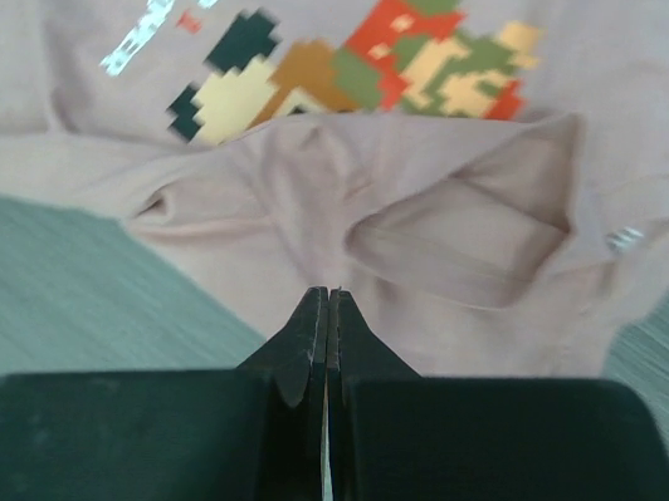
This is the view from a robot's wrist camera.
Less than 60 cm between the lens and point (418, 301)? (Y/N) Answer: Y.
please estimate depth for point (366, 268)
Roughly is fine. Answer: 25 cm.
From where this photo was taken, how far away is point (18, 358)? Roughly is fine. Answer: 28 cm.
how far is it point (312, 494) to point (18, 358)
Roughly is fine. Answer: 28 cm.
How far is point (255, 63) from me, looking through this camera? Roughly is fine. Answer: 27 cm.
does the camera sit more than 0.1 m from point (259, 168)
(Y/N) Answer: Y.
